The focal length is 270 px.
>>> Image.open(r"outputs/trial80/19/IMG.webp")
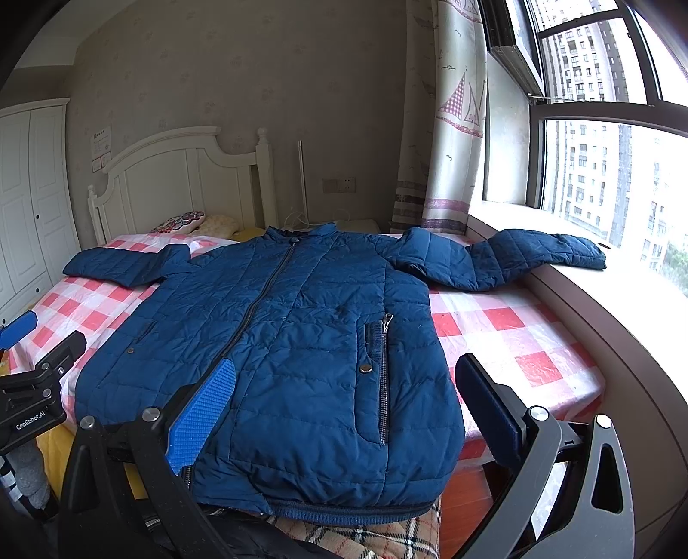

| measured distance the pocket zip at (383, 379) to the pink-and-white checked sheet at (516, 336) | 22.0 cm |
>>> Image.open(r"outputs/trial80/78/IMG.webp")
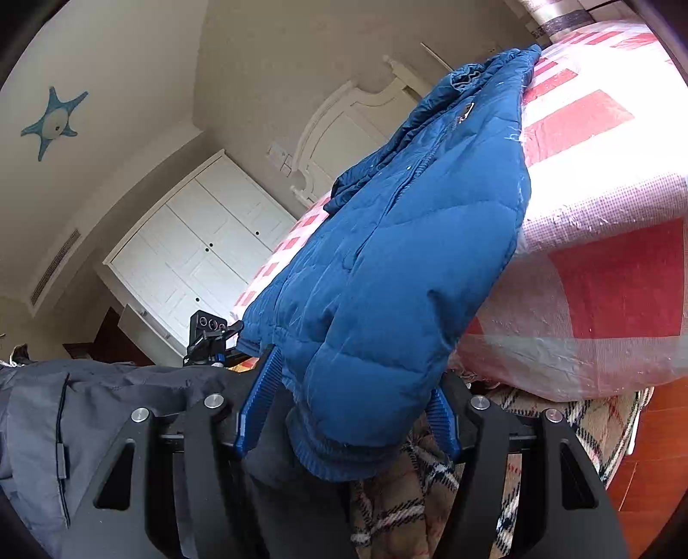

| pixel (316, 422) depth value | 10.0 cm |
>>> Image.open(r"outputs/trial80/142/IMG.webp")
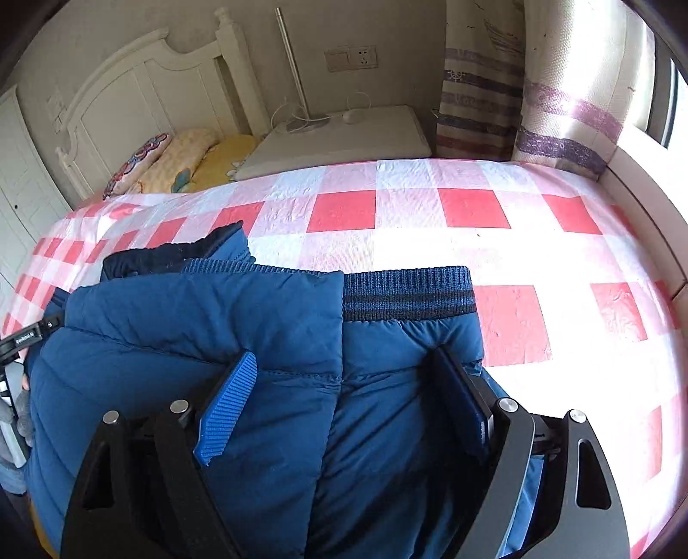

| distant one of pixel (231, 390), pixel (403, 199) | Pixel (403, 199) |
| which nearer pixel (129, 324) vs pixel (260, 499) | Pixel (260, 499) |
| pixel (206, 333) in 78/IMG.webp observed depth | 44.3 cm |
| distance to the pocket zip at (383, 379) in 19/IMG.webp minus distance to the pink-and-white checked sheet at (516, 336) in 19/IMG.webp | -7.6 cm |
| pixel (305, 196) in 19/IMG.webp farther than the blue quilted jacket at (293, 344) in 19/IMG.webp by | 102.2 cm |
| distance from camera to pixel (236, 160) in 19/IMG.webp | 121.0 cm |
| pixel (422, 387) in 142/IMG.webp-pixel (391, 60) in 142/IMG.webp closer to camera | Pixel (422, 387) in 142/IMG.webp |
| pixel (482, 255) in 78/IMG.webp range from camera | 7.2 cm |
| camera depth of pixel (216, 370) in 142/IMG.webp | 11.5 cm |
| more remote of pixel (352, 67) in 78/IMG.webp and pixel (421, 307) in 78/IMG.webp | Pixel (352, 67) in 78/IMG.webp |
